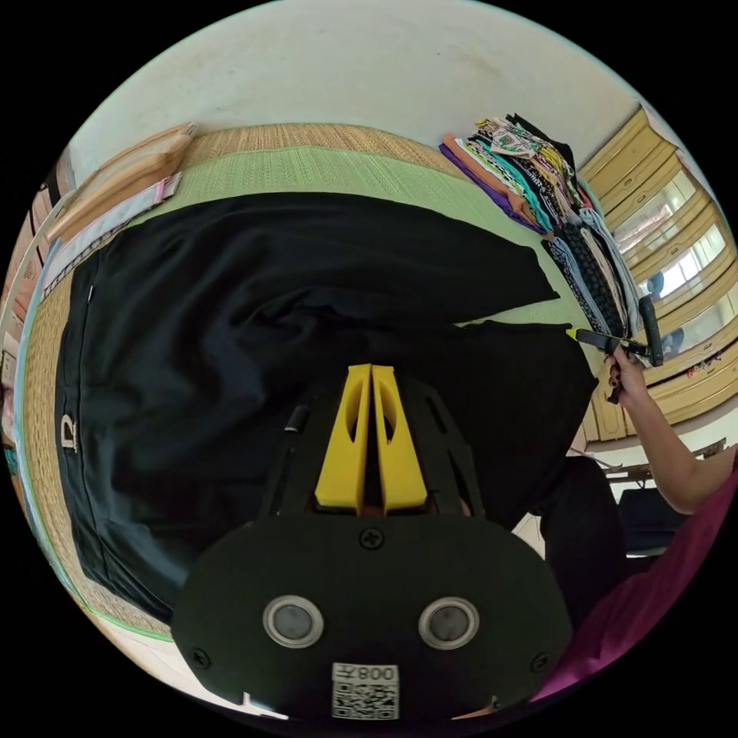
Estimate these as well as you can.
Q: distance from camera to pixel [516, 392] (millimeters)?
A: 299mm
Q: 27mm — is pixel [412, 505] closer than that to the camera?
A: no
Q: Of the two, pixel [291, 354] and pixel [354, 250], which is closest to the camera?
A: pixel [291, 354]
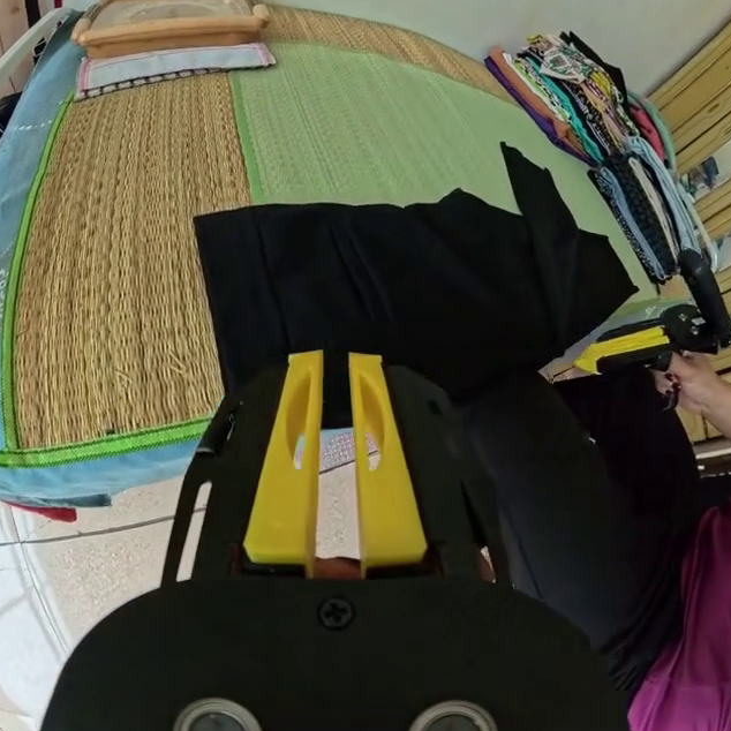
Q: distance from camera to pixel [497, 246] (millimeters)?
A: 526mm
Q: 600mm — is pixel [231, 345] closer than that to the camera?
A: yes
Q: Of the two, pixel [507, 185] and pixel [201, 238], which is closest to the camera?
A: pixel [201, 238]
